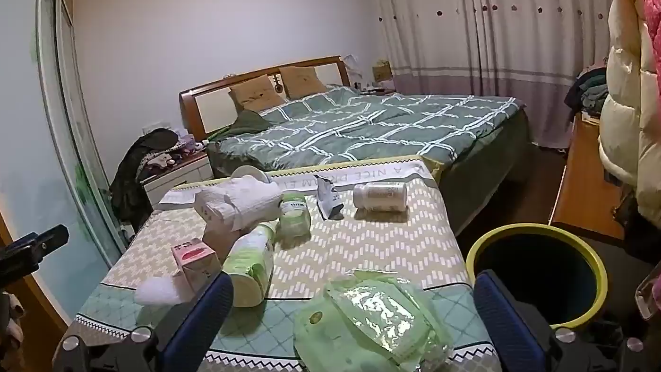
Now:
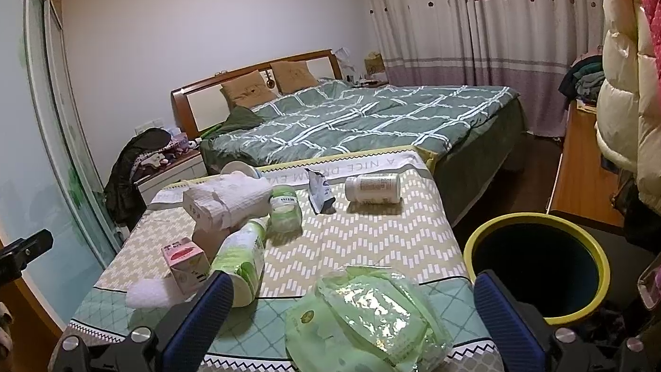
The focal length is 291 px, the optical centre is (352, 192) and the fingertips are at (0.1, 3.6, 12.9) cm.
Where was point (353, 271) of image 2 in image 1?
[360, 275]
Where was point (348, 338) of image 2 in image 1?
[355, 338]
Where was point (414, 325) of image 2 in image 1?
[418, 327]
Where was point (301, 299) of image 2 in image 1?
[309, 301]
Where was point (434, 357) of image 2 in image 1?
[436, 358]
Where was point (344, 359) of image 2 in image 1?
[350, 358]
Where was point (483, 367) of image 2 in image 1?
[482, 369]
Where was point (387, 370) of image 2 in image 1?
[391, 369]
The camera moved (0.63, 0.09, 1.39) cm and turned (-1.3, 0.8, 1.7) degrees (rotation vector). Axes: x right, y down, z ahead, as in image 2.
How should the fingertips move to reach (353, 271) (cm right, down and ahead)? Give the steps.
Same point in image 1: (360, 275)
Lens distortion: small
Without the rotation = (360, 275) rotated by (1.3, -0.8, -1.7) degrees = (358, 268)
Disparity in x = 358 - 353 = 5 px, too small to triangulate
Estimated depth ≈ 29.0 cm
Right of the camera = (x - centre x) · depth / focal length = (353 - 352) · 29.0 / 291 = 0.1 cm
Down from the camera = (y - centre y) · depth / focal length = (271 - 192) · 29.0 / 291 = 7.9 cm
From the fingertips = (right, down, depth) - fingertips = (0.1, 7.9, 29.0) - (0.1, 3.6, 12.9) = (0.0, 4.3, 16.1) cm
Would closing now pinch that exact spot? no
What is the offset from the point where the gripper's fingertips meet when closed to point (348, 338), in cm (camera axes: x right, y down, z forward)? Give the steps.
Same point in image 1: (355, 338)
Lens distortion: too large to triangulate
Estimated depth ≈ 22.8 cm
Right of the camera ≈ -0.3 cm
Down from the camera ≈ 12.5 cm
From the fingertips = (right, down, depth) - fingertips = (-0.3, 12.5, 22.8) - (0.1, 3.6, 12.9) = (-0.4, 8.9, 9.9) cm
Would closing now pinch that exact spot? no
